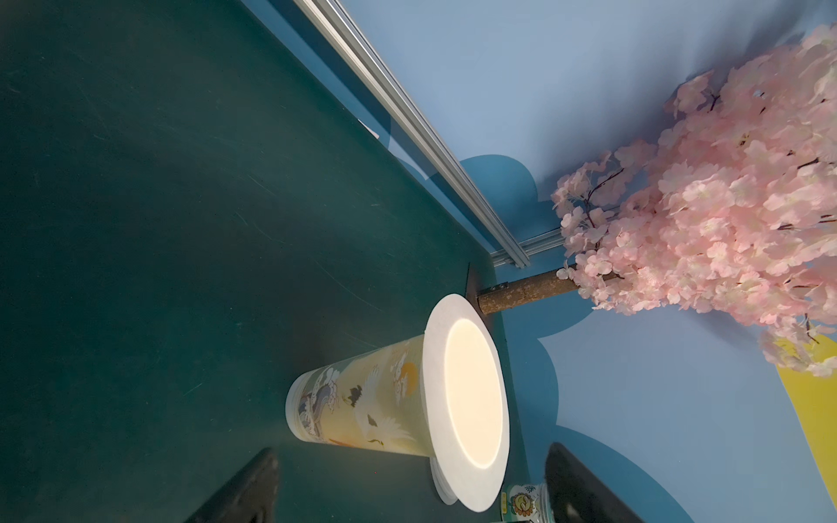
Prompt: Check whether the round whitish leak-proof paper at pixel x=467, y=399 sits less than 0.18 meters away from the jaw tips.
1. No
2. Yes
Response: 2. Yes

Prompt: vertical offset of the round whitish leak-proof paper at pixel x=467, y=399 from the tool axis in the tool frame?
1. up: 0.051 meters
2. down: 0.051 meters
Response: 2. down: 0.051 meters

